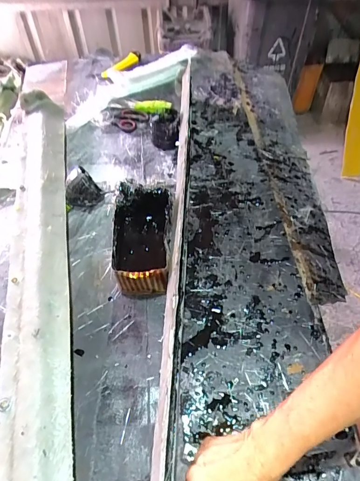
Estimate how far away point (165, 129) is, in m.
0.83
